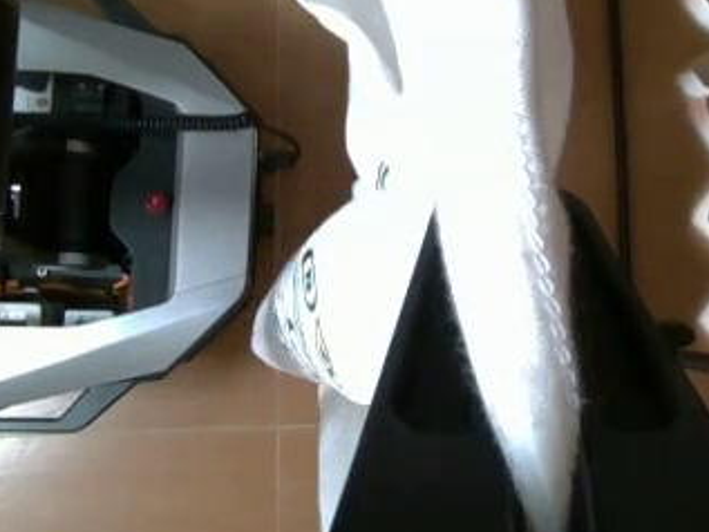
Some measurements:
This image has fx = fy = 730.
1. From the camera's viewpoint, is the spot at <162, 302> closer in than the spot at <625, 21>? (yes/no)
Yes
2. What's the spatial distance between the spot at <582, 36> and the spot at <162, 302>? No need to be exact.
0.8 m
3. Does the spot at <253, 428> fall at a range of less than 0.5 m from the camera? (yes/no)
No
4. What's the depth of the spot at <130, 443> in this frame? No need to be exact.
1.2 m
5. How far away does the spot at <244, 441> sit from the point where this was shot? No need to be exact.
1.2 m
